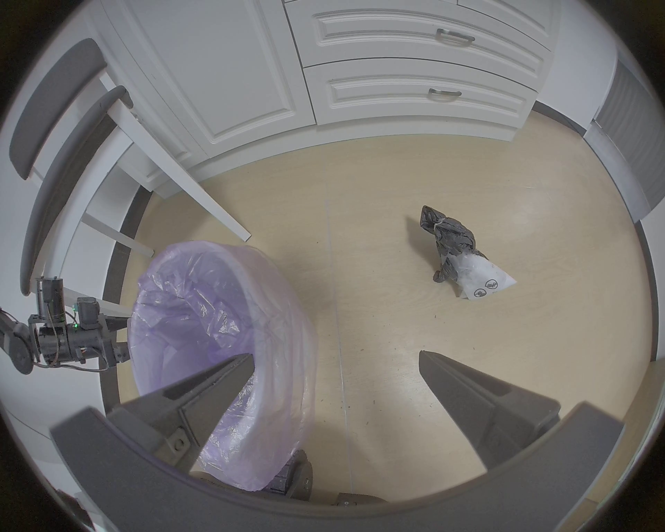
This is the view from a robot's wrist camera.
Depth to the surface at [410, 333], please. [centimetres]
Somewhere near 32.5 centimeters.
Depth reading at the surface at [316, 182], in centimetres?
It's about 49.4 centimeters away.
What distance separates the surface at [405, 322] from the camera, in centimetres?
Estimated at 33.4 centimeters.
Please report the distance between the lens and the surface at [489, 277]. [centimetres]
I'd estimate 26.1 centimeters.
